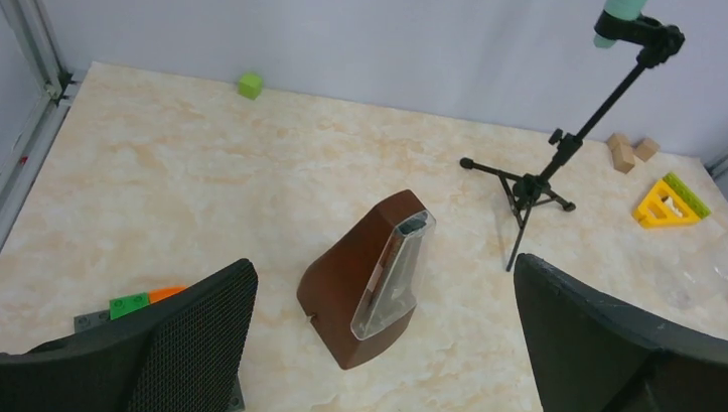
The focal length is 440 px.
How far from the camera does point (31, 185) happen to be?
1.633ft

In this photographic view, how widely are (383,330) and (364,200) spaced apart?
20.7 cm

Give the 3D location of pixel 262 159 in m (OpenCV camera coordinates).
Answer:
(-0.134, -0.062, 0.586)

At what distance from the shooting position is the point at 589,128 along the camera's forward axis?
494 mm

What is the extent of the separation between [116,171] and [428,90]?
0.453 m

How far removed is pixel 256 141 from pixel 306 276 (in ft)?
0.785

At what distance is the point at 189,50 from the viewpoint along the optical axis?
61.3cm

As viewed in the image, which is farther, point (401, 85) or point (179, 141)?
point (401, 85)

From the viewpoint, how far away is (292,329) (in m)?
0.460

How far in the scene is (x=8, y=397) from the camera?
0.168 feet

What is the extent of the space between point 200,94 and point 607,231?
0.649 m

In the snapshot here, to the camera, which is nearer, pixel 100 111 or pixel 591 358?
pixel 591 358

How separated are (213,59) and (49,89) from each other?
0.214m

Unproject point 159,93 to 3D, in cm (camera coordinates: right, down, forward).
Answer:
(-28.1, -15.5, 61.2)

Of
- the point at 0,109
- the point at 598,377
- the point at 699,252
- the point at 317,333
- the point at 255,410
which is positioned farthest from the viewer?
the point at 699,252

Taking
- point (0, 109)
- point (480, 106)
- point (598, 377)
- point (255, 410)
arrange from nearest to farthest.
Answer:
point (598, 377) < point (255, 410) < point (0, 109) < point (480, 106)

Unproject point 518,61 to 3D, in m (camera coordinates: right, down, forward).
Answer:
(0.238, -0.222, 0.660)

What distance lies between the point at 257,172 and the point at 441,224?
25.4cm

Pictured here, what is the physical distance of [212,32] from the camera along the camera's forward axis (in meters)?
0.592

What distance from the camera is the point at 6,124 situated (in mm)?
530

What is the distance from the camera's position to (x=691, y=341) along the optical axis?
0.074 metres

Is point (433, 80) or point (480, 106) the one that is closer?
point (433, 80)

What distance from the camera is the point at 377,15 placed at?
23.08 inches
